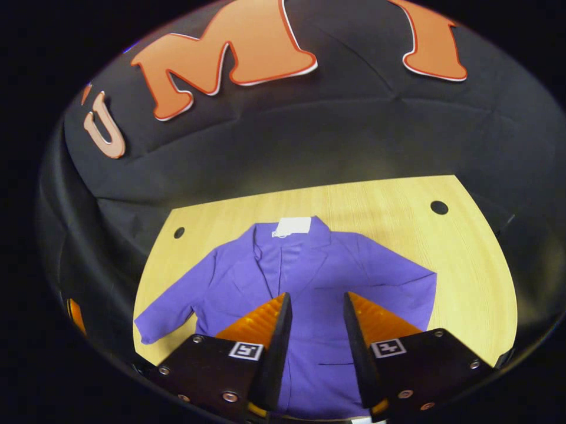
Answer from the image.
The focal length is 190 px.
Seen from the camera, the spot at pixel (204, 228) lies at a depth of 23 inches.
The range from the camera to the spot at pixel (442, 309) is 9 inches.
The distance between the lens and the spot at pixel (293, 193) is 23 inches.
